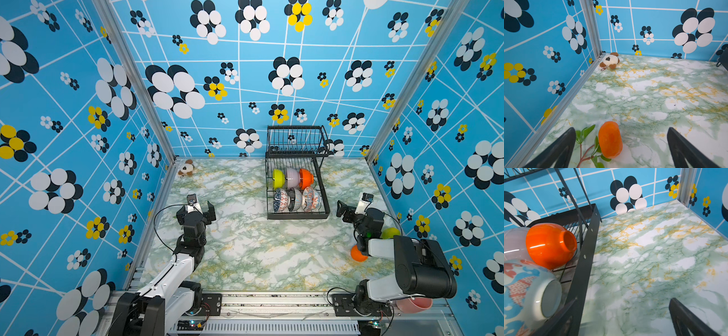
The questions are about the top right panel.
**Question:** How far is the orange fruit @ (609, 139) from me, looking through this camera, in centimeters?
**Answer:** About 18.4 cm from the camera.

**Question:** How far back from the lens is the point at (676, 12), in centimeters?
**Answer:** Its depth is about 36.4 cm.

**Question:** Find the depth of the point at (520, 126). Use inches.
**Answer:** Roughly 10.7 in from the viewpoint.

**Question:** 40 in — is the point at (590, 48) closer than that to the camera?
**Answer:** Yes.

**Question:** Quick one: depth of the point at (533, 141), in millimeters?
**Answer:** Somewhere near 273 mm.

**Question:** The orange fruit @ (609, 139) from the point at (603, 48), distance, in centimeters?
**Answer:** ~48.5 cm

